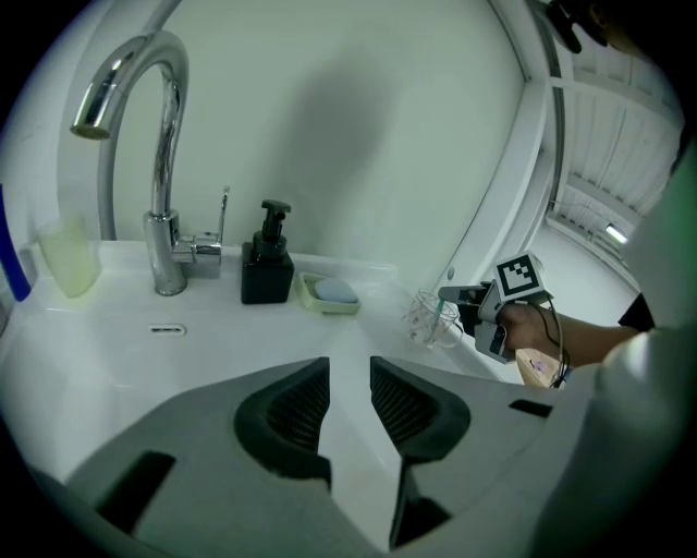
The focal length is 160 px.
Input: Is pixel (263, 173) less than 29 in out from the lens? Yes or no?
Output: yes
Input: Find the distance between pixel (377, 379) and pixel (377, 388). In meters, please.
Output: It's about 0.006 m.
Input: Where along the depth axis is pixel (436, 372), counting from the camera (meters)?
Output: It's about 0.071 m away.
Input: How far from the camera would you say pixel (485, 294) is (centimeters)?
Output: Looks like 22.5 cm.
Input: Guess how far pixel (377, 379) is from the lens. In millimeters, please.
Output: The depth is 90 mm.
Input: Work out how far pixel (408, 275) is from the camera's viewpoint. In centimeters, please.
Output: Roughly 83.8 cm.
